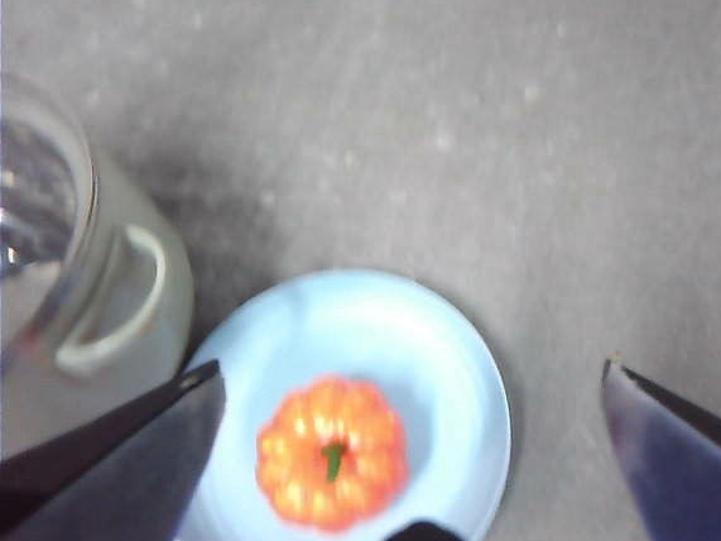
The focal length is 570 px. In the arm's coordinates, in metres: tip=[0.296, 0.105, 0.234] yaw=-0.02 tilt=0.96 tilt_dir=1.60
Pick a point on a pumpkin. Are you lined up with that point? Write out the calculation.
Pumpkin: at (332, 454)
Where the gripper would land if lowered straight down: (430, 531)
Error right in the image ≈ -0.048 m
Error up in the image ≈ 0.025 m
Image right, in the arm's axes = (cos(yaw), sin(yaw)) = (cos(-0.02), sin(-0.02)) = (1.000, -0.020)
Image up, in the arm's axes = (-sin(yaw), cos(yaw)) = (0.020, 1.000)
Move = error right * image right + error up * image up = -0.048 * (1.000, -0.020) + 0.025 * (0.020, 1.000) = (-0.048, 0.026) m
Goal = tip + move = (0.296, 0.105) + (-0.048, 0.026) = (0.248, 0.131) m
Distance to move = sqrt((-0.048)^2 + 0.026^2) = 0.055 m
Lined up (within 0.02 m)? 0.055 >= 0.02, so no
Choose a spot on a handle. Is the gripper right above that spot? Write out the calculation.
Handle: at (150, 302)
Where the gripper would land if lowered straight down: (430, 531)
Error right in the image ≈ -0.126 m
Error up in the image ≈ 0.077 m
Image right, in the arm's axes = (cos(yaw), sin(yaw)) = (cos(-0.02), sin(-0.02)) = (1.000, -0.020)
Image up, in the arm's axes = (-sin(yaw), cos(yaw)) = (0.020, 1.000)
Move = error right * image right + error up * image up = -0.126 * (1.000, -0.020) + 0.077 * (0.020, 1.000) = (-0.124, 0.080) m
Goal = tip + move = (0.296, 0.105) + (-0.124, 0.080) = (0.172, 0.185) m
Distance to move = sqrt((-0.124)^2 + 0.080^2) = 0.148 m
Lined up (within 0.02 m)? 0.148 >= 0.02, so no
